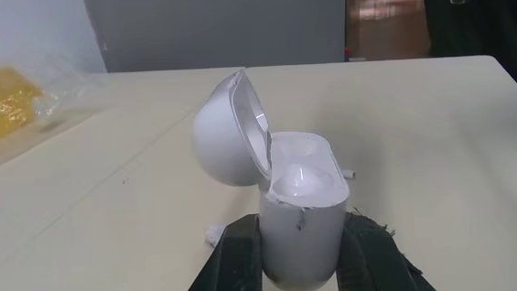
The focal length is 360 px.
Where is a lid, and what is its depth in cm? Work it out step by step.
Location: (230, 126)
Opposite edges: (214, 89), (246, 185)
Size in the image = sqrt((246 - 214)**2 + (185 - 89)**2) = 101 px
True size ~ 2.4 cm
Distance = focal length * true size / size in the image = 360 * 2.4 / 101 = 8.6 cm
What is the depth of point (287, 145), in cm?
9.5
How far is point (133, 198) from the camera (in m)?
0.30
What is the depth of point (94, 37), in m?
0.75
